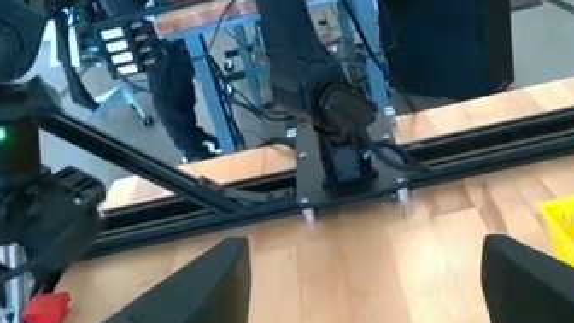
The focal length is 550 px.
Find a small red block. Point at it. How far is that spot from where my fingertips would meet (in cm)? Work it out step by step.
Where the fingertips would meet: at (376, 259), depth: about 10.9 cm
Small red block: at (48, 310), depth: about 54.6 cm
Ahead = object depth - fingertip depth = 54.6 - 10.9 = 43.7 cm
Right of the fingertips: about -28.4 cm
Down from the fingertips: about 12.5 cm
Straight-line distance = sqrt(ahead^2 + right^2 + down^2) = sqrt(43.7^2 + (-28.4)^2 + 12.5^2) = 53.6 cm
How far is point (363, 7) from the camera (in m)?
1.95
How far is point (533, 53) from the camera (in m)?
2.93
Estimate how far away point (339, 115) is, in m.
0.57
